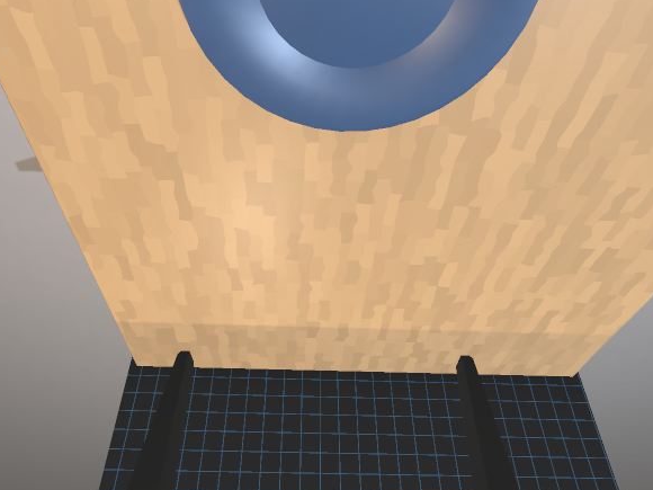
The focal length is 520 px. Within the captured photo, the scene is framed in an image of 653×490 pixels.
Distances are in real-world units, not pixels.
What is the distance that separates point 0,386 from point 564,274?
2652mm

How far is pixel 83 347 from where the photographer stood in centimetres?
213.1

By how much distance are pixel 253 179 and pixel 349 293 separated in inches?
8.77

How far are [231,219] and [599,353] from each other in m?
2.134

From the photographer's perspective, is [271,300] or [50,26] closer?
[50,26]

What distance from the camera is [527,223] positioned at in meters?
0.557

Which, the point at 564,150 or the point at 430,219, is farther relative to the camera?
the point at 430,219

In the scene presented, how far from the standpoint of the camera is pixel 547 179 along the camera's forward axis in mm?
508

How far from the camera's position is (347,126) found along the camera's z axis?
435 mm

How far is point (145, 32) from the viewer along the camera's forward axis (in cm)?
38.4

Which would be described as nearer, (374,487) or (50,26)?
(50,26)

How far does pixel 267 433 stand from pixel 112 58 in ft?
1.835

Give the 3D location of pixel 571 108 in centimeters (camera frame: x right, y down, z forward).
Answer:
(20.8, -11.6, 44.4)

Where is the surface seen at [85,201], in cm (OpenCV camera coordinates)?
(-24.7, -4.5, 52.2)

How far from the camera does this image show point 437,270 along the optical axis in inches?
24.47

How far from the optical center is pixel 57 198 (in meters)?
0.519

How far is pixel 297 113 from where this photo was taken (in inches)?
16.72
